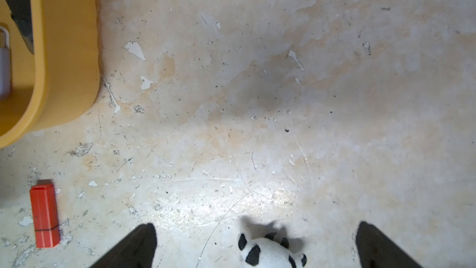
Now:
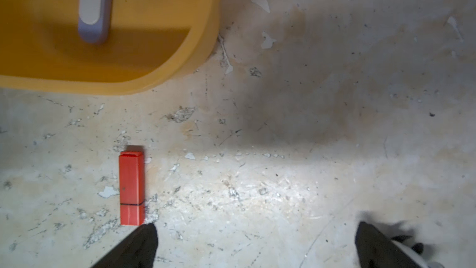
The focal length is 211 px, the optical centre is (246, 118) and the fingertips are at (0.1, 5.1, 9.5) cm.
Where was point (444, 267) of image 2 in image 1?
[305, 256]
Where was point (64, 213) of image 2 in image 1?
out of view
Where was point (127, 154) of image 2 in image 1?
[37, 188]
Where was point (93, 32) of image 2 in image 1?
out of view
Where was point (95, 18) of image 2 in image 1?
out of view
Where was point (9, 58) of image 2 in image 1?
out of view
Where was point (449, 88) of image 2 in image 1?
[298, 108]
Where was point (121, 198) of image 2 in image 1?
[35, 226]
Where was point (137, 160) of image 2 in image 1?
[46, 192]
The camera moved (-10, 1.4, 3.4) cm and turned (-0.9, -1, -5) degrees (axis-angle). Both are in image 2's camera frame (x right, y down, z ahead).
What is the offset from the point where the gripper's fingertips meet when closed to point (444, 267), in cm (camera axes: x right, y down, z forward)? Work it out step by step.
Same point in image 1: (305, 256)
Lens distortion: small
Without the rotation = (305, 256) rotated by (0.9, 1, 5) degrees = (296, 257)
Shift in x = 296 - 444 = -148 px
Pixels from centre = 296 - 246 = 50 px
Depth = (focal length * move right - pixels from centre * move ahead) / shift = (211 * (-10) - 50 * 3.4) / (-148) = (-2110 - 170) / (-148) = -2280 / (-148) = 15.4 cm
Right of the camera ≈ 14.5 cm
Down from the camera ≈ 10.2 cm
From the fingertips = (right, down, depth) - fingertips = (14.5, 10.2, 15.4) - (0.1, 5.1, 9.5) = (14.4, 5.1, 5.9) cm
Would closing now pinch that exact spot? no
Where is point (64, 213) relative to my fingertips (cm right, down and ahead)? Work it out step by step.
Same point in image 1: out of view, so can't triangulate
Depth by eye ≈ 17.5 cm
Right of the camera ≈ -15.2 cm
Down from the camera ≈ 7.4 cm
From the fingertips = (right, down, depth) - fingertips = (-15.2, 7.4, 17.5) - (0.1, 5.1, 9.5) = (-15.3, 2.3, 8.0) cm
Would closing now pinch that exact spot? no
